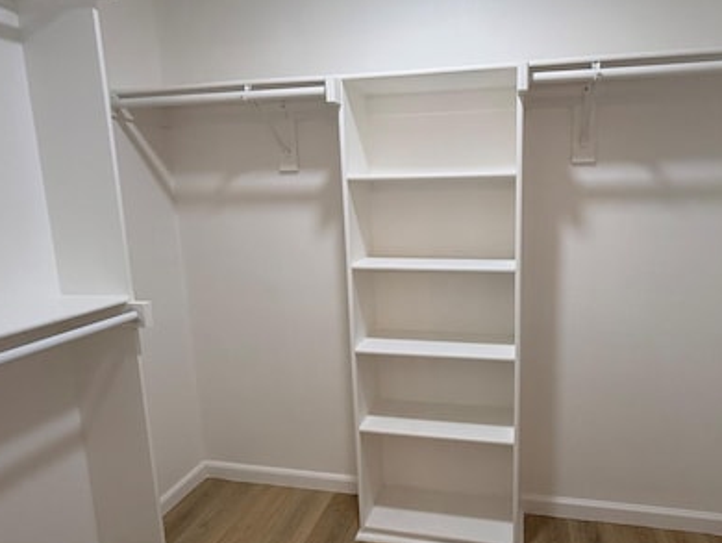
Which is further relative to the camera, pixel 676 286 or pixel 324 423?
pixel 324 423

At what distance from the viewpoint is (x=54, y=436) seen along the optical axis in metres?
1.89

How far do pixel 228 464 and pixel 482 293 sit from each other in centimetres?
164

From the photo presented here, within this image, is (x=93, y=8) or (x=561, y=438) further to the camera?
(x=561, y=438)

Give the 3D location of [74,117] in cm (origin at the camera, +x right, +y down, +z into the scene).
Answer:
(-94, -51, 174)

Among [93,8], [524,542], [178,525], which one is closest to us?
[93,8]

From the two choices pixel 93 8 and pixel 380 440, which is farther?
pixel 380 440

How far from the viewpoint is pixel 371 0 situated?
2.03 meters

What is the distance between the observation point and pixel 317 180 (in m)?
2.21

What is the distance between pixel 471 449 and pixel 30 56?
2280mm

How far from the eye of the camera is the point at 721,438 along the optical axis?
1.84m

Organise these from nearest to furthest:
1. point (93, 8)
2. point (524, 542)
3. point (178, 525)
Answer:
point (93, 8)
point (524, 542)
point (178, 525)

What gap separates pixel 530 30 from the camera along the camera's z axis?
1.83 meters

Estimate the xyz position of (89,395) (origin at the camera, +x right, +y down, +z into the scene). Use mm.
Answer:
(-1004, 470, 1950)

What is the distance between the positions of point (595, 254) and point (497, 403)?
787 millimetres

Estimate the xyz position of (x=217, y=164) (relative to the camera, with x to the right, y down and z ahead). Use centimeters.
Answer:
(-65, -50, 235)

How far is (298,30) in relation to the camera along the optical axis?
2146mm

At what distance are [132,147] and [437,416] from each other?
5.78 ft

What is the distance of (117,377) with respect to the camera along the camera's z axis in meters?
1.88

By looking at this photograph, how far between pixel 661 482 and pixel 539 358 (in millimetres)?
765

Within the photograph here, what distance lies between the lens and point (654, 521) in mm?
1973

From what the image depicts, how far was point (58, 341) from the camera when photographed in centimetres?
148

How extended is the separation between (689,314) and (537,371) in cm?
66
